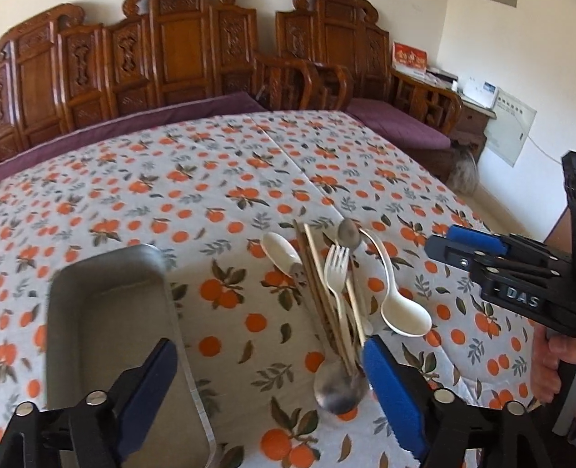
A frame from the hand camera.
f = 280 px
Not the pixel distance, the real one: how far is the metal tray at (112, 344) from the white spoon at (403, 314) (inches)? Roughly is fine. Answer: Approximately 12 inches
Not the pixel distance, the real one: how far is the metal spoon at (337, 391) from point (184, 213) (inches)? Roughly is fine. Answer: Approximately 11 inches
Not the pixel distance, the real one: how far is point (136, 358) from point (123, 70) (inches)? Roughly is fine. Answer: Approximately 50 inches
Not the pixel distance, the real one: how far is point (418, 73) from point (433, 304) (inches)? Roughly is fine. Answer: Approximately 69 inches
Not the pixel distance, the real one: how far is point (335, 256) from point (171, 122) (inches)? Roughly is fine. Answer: Approximately 36 inches
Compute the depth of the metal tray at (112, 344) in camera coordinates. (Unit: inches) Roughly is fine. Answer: Approximately 8 inches
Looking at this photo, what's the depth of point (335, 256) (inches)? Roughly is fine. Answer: Approximately 12 inches
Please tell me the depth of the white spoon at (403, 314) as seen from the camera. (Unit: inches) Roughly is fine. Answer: Approximately 11 inches
